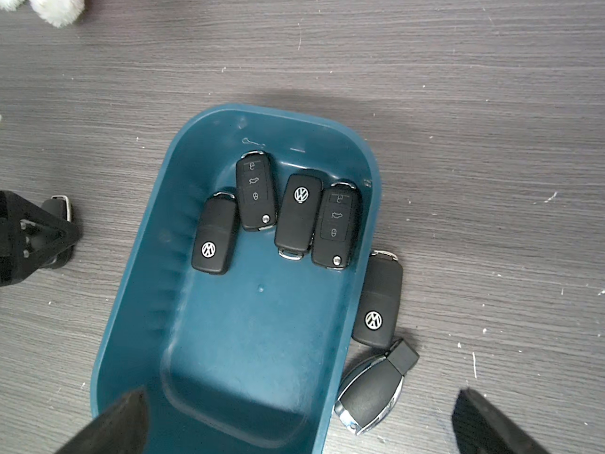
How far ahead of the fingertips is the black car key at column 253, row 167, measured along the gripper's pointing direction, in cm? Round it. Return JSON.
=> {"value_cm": 20}
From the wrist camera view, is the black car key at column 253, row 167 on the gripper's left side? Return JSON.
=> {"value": true}
